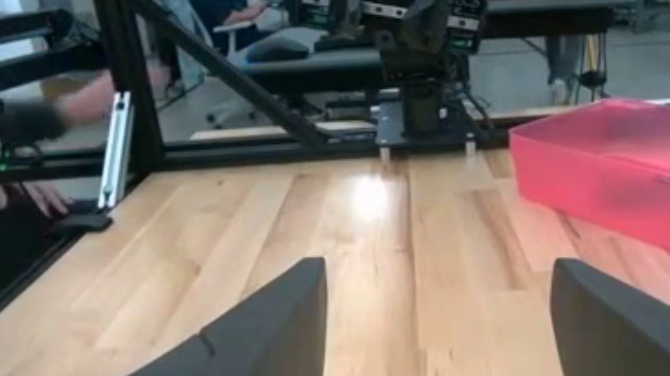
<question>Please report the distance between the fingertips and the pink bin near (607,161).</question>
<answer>42.9cm</answer>
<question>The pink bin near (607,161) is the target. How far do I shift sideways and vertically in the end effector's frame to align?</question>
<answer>right 17.3cm and down 10.2cm</answer>
